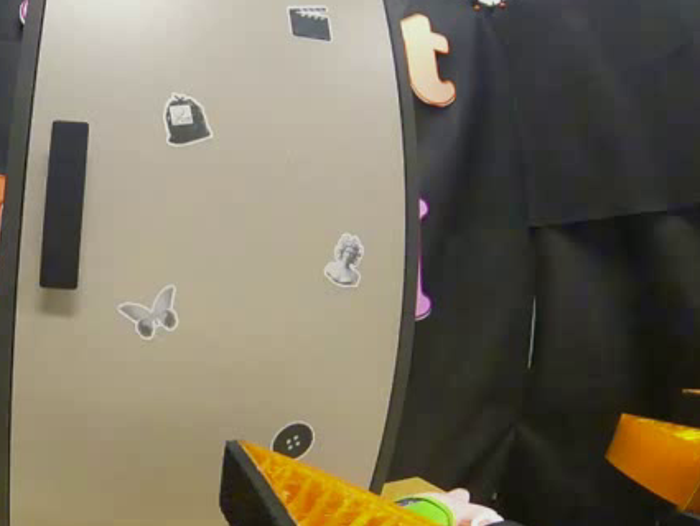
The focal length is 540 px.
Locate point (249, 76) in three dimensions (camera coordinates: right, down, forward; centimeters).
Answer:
(-8.1, -18.8, 44.2)

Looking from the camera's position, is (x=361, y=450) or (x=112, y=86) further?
(x=361, y=450)

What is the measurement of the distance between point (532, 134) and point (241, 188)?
0.998m

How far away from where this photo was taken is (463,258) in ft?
3.937

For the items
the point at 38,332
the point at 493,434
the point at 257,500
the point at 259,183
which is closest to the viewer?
the point at 257,500

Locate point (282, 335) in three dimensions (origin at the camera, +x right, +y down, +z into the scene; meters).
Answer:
(-0.057, 0.071, 0.456)

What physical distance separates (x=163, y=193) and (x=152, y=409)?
20.6 cm

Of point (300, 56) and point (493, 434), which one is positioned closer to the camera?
point (300, 56)

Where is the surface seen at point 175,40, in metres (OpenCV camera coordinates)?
(-0.140, -0.224, 0.409)

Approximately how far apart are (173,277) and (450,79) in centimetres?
102.3

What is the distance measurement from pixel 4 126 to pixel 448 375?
110.1cm

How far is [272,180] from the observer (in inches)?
17.72

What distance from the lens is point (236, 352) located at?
43.6cm

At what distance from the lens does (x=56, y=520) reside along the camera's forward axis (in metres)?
0.365

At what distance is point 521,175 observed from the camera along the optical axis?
1270mm

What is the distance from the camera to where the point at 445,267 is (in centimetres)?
117.7

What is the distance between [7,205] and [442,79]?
1078mm

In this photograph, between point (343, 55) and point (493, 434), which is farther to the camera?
point (493, 434)

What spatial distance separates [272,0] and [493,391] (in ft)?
3.657

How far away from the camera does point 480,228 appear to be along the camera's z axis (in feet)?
4.016

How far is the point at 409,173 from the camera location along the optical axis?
0.519 metres

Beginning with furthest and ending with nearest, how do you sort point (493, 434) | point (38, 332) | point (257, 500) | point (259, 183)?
point (493, 434) → point (259, 183) → point (38, 332) → point (257, 500)

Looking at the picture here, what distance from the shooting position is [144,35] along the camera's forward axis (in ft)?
1.298
